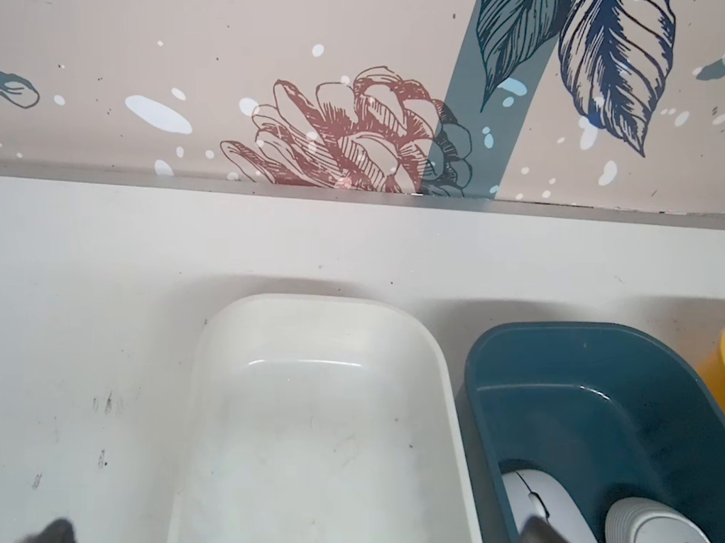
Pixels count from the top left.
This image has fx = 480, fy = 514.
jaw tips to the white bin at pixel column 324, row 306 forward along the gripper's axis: 22.9 cm
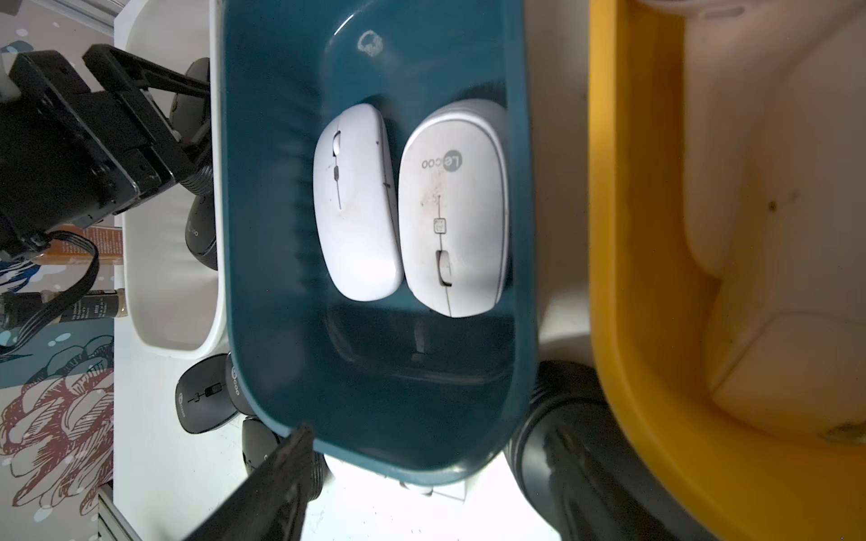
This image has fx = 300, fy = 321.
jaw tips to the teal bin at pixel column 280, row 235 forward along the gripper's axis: 11.4 cm
